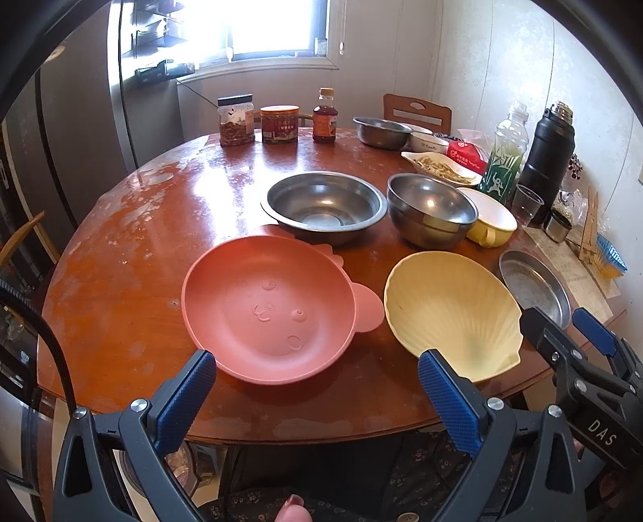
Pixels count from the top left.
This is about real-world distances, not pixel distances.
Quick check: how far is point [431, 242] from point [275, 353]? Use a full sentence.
The estimated distance from point [275, 353] to point [431, 242] is 20.1 cm.
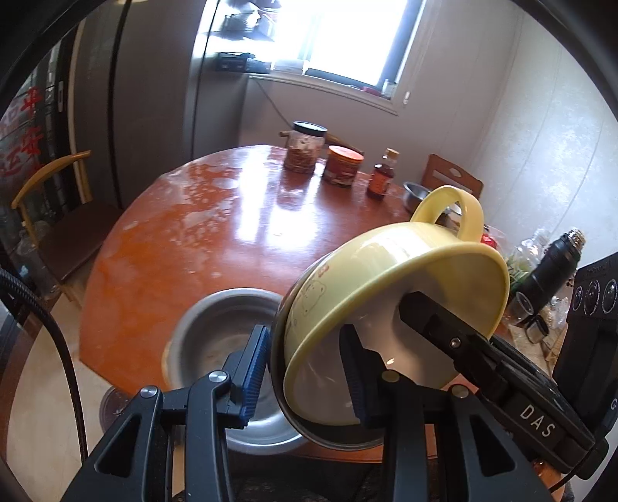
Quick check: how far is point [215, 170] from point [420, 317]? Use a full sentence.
The estimated distance from point [420, 317] to point [215, 170] is 58.3 cm.
